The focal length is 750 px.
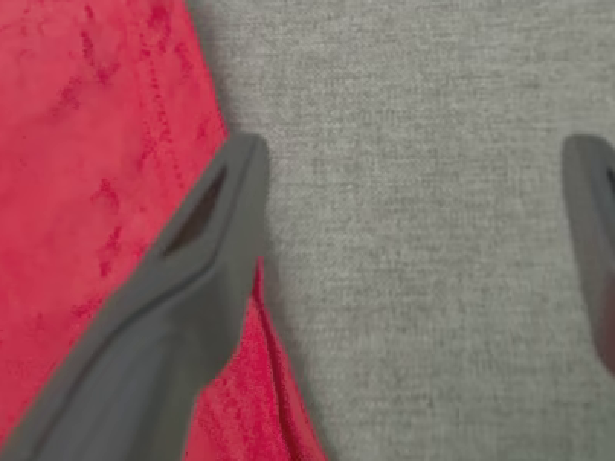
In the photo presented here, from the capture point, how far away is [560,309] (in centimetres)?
14.8

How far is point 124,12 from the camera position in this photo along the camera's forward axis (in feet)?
0.61

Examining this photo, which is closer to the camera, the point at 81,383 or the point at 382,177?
the point at 81,383

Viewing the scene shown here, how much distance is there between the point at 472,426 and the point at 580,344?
2.7 cm

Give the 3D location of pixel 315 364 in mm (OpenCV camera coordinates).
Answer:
(2, 27, 161)

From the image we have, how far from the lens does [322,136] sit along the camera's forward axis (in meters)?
0.17

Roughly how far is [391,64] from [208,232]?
0.09 m

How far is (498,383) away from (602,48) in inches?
3.01

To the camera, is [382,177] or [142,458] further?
[382,177]

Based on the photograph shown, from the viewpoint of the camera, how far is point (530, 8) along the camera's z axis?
6.46 inches

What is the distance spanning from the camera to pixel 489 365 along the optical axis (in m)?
0.15

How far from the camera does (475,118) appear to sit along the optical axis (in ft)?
0.53

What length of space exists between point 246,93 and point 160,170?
0.086 feet

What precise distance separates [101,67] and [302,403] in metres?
0.09

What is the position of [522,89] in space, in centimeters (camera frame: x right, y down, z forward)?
(4.8, -3.1, 16.0)

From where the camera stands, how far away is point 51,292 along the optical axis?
178mm

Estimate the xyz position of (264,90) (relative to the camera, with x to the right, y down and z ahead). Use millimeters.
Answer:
(-10, -33, 176)

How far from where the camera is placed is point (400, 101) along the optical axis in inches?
6.56

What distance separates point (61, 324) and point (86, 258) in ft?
0.05

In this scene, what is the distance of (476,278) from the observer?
6.06 inches

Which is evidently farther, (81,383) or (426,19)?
(426,19)
